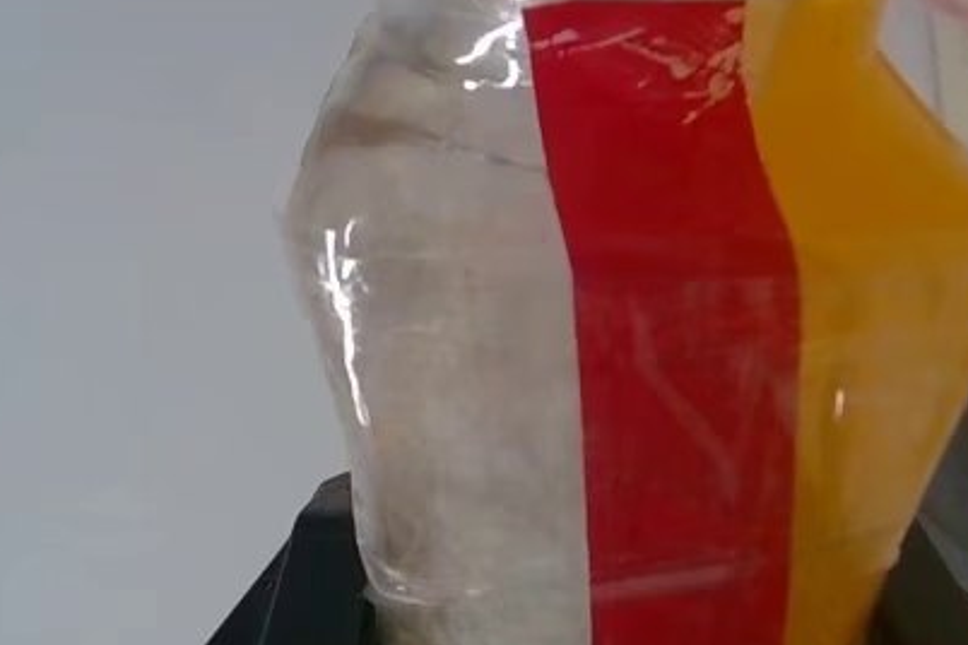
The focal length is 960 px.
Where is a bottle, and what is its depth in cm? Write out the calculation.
Location: (595, 511)
Edge pixels: (335, 397), (966, 397)
Size in the image = 966 - 335 = 631 px
Real size ≈ 4.1 cm
Depth = focal length · real size / size in the image = 960 · 4.1 / 631 = 6.2 cm
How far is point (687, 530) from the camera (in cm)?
6.0
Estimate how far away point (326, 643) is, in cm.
6.4
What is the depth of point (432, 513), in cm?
6.3
